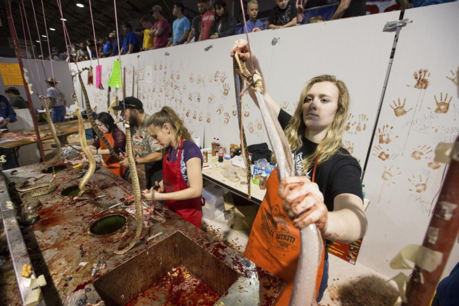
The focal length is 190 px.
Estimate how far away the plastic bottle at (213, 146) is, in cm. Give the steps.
Edges: (214, 137), (214, 156)
True size ≈ 34.7 cm
Apparent size = 156 - 137 = 19 px
Distance from the camera = focal length · true size / apparent size = 190 · 34.7 / 19 = 347.0 cm
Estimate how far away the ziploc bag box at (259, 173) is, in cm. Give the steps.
Edges: (252, 168), (273, 168)
True size ≈ 28.1 cm
Apparent size = 273 - 252 = 21 px
Distance from the camera = focal length · true size / apparent size = 190 · 28.1 / 21 = 254.2 cm
